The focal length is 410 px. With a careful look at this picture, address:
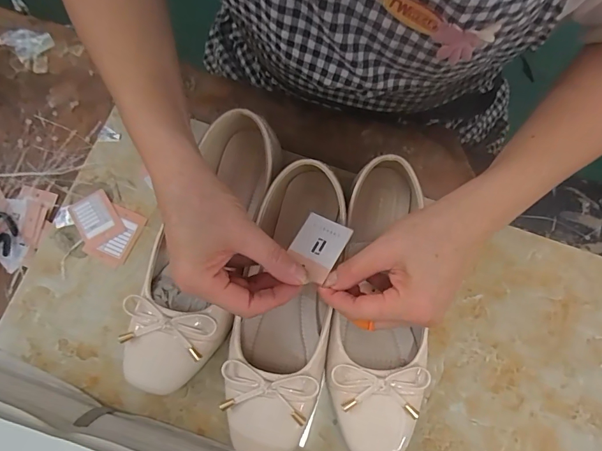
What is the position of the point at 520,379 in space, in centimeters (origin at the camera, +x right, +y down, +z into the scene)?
(19.4, 13.6, 35.0)

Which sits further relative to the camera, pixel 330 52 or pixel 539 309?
pixel 539 309

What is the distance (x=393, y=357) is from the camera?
0.351 m

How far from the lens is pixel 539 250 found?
1.256ft

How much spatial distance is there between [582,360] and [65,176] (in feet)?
1.688

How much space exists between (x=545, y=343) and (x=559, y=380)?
0.033 meters

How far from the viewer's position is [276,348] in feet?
1.162

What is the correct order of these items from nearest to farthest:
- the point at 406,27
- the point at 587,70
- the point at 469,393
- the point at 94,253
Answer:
the point at 406,27 < the point at 587,70 < the point at 469,393 < the point at 94,253

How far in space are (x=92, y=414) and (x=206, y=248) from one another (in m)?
0.172

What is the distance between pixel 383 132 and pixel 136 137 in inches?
9.64

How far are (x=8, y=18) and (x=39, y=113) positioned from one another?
0.434ft

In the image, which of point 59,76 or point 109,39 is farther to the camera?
point 59,76

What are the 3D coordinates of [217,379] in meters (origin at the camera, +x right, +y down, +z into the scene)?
(-0.073, 0.138, 0.365)

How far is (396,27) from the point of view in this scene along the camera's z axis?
26.4 centimetres

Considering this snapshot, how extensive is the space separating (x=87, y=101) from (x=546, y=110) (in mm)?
433

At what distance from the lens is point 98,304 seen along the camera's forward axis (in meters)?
0.384

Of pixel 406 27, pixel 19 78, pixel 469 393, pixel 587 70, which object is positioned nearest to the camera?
pixel 406 27

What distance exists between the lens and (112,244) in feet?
1.303

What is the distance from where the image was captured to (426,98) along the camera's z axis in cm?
38.3

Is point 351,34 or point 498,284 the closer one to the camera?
point 351,34

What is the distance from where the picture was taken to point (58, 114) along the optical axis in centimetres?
44.4

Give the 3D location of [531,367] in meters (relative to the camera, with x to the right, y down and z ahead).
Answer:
(0.205, 0.127, 0.353)

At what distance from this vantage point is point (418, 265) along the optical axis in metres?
0.269
